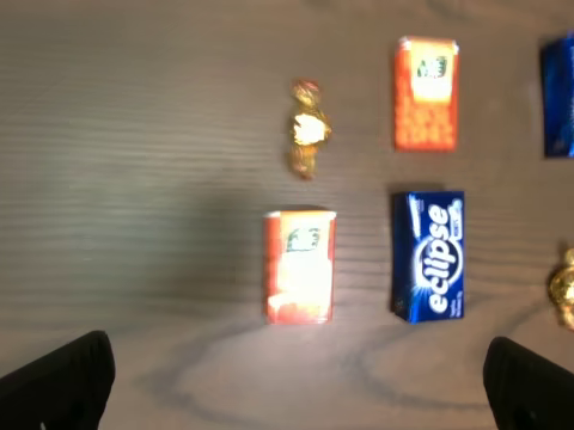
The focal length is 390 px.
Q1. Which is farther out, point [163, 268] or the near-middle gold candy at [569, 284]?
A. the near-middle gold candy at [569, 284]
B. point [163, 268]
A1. A.

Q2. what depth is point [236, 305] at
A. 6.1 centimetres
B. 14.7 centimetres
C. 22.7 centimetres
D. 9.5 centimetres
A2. C.

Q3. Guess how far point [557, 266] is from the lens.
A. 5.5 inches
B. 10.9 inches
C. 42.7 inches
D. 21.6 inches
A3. B.

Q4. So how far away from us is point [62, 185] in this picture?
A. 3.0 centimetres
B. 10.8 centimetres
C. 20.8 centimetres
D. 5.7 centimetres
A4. C.

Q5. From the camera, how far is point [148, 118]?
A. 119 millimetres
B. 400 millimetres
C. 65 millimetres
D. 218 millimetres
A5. D.

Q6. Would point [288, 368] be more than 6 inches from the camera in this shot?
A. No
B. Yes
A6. B.

